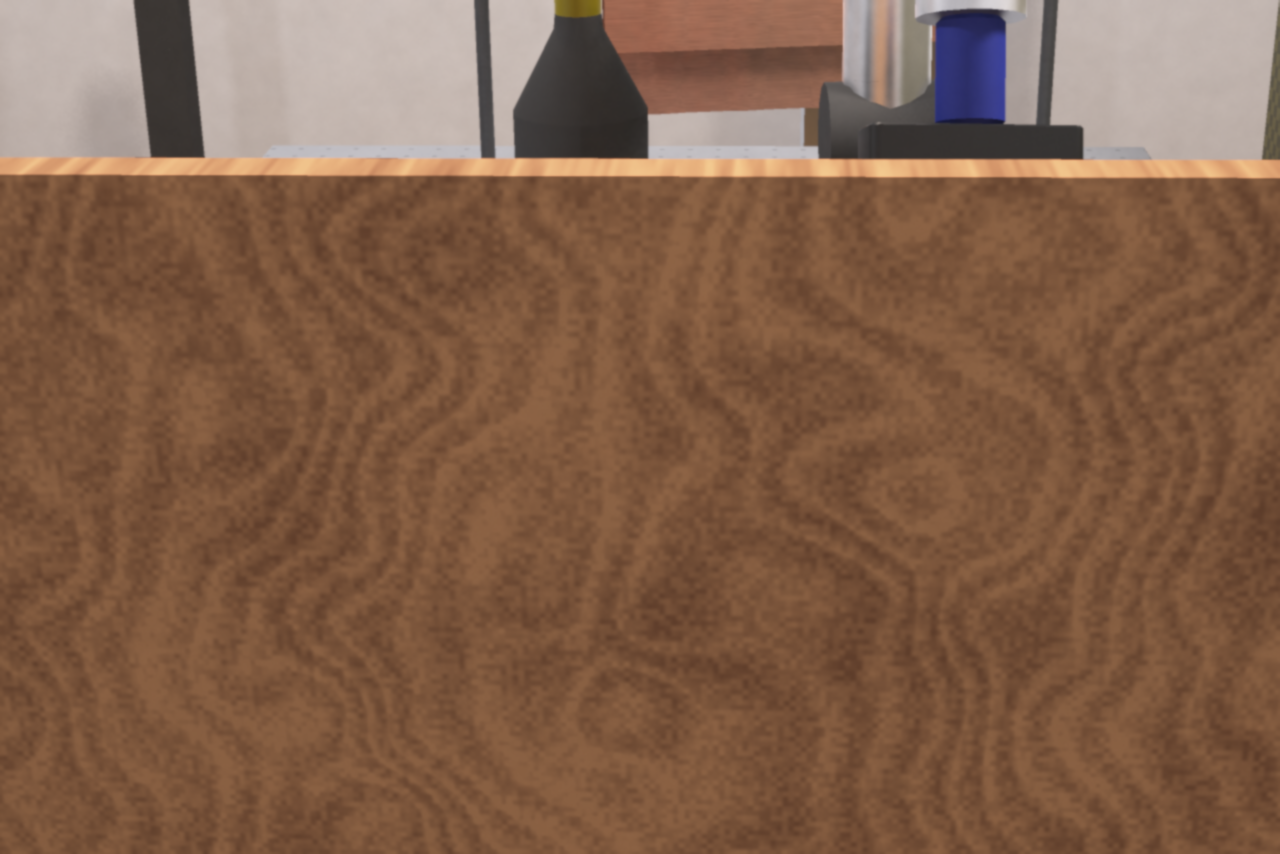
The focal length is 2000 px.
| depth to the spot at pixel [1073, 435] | 0.63 m. |
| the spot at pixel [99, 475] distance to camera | 0.65 m. |
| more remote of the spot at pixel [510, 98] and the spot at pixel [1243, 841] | The spot at pixel [510, 98]. |
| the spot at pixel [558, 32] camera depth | 1.27 m. |
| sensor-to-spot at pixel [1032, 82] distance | 4.35 m. |
